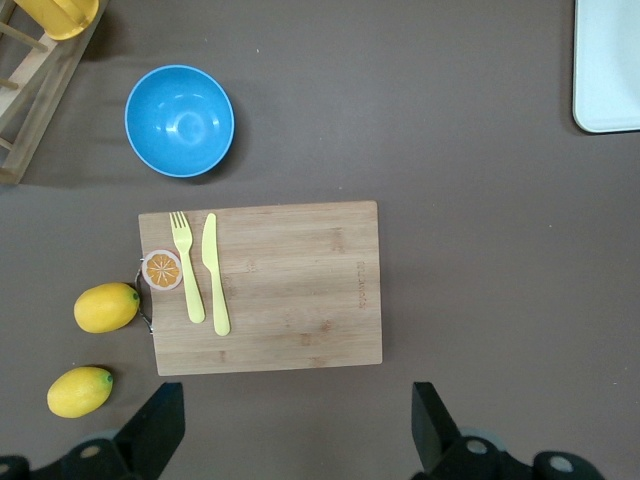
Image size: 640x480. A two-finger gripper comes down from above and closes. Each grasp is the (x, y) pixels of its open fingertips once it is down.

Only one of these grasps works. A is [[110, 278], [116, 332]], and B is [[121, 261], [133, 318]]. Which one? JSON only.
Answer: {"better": "A", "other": "slips"}

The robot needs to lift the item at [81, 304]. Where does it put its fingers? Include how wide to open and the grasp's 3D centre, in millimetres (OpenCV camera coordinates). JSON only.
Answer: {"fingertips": [[93, 278], [128, 331]], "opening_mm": 87, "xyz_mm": [-294, 84, 532]}

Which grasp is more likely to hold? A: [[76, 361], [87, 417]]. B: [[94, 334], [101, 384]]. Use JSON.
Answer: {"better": "A", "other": "finger_hits_object"}

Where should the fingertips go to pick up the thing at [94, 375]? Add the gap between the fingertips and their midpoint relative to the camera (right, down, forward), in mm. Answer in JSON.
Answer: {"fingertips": [[61, 366], [105, 410]], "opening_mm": 88, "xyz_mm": [-341, 206, 547]}

